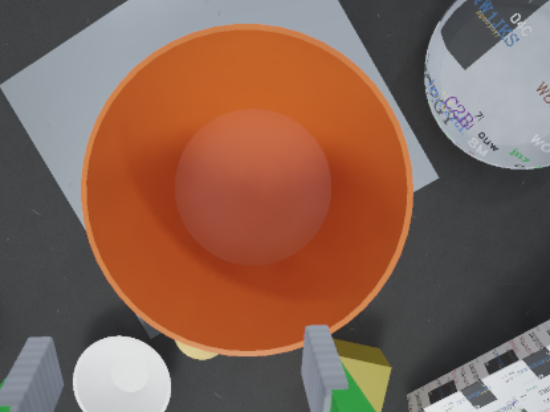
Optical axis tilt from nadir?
Approx. 4°.
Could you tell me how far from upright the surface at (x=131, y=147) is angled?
Approx. 8°.
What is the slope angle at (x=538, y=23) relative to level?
Approx. 0°.
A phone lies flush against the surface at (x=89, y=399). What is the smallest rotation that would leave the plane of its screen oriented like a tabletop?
Approx. 44°.
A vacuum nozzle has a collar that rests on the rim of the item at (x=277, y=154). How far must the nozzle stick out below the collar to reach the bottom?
Approx. 125 mm.
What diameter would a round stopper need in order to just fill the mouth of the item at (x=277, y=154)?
Approx. 178 mm.
